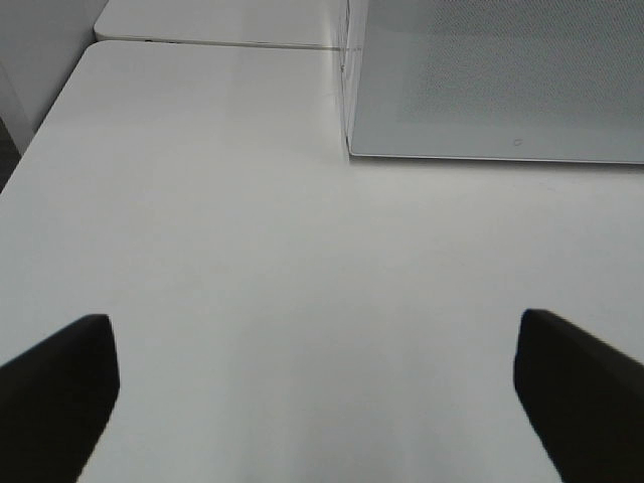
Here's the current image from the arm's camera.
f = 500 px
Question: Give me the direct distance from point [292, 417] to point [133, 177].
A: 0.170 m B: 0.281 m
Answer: B

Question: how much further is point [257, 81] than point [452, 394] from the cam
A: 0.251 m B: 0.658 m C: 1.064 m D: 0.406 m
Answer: A

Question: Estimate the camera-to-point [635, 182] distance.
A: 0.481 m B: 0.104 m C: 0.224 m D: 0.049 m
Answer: A

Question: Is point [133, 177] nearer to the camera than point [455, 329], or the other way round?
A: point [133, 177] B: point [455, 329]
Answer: B

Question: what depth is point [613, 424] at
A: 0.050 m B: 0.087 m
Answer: B

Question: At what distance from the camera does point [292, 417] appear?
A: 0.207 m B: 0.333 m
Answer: B

